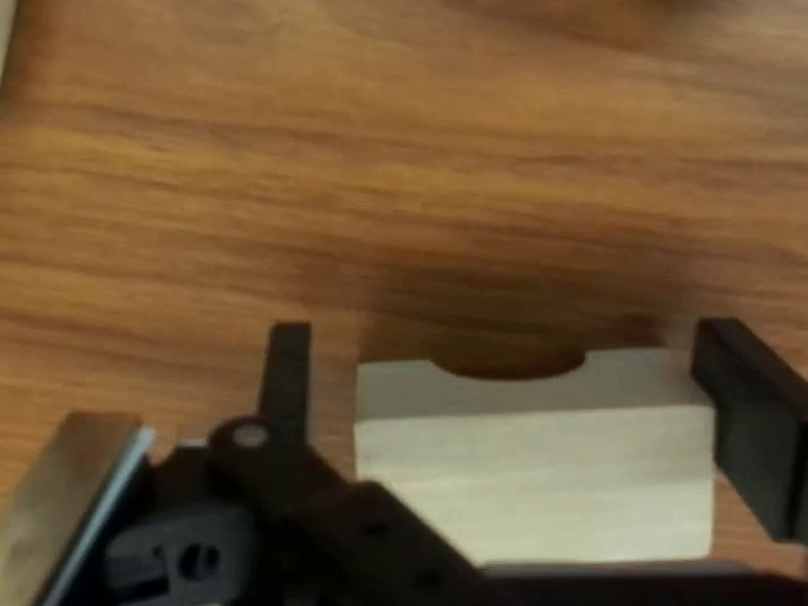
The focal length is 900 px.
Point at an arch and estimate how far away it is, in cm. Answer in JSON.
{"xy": [536, 482], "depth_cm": 15.5}
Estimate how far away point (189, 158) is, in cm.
17.9
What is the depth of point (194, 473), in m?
0.118
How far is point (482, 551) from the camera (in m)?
0.156
